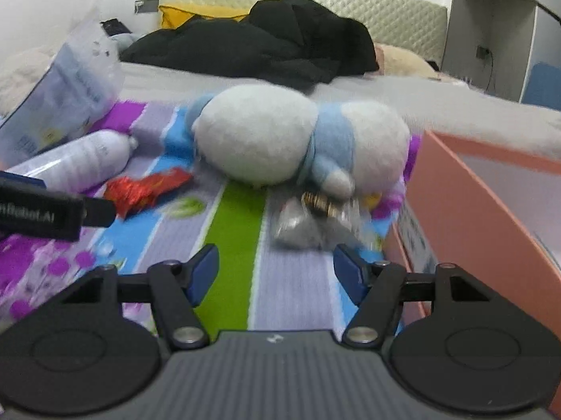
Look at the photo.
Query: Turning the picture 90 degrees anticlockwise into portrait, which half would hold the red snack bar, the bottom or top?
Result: bottom
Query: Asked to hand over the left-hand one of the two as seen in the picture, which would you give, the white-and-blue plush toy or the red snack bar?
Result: the red snack bar
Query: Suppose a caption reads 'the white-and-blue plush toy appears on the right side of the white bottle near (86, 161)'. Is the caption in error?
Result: no
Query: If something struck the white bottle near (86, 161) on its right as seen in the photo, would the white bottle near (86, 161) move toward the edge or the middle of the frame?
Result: the edge
